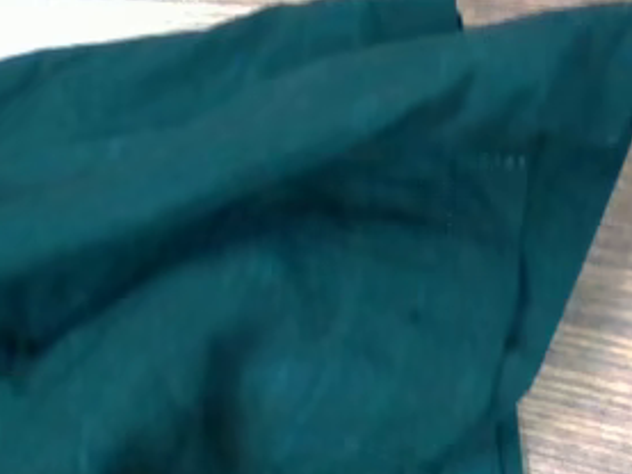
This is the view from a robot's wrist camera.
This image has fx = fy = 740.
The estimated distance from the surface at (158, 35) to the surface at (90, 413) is 14 centimeters.
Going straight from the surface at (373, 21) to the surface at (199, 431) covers 14 centimeters.
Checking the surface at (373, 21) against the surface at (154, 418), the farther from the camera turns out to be the surface at (373, 21).
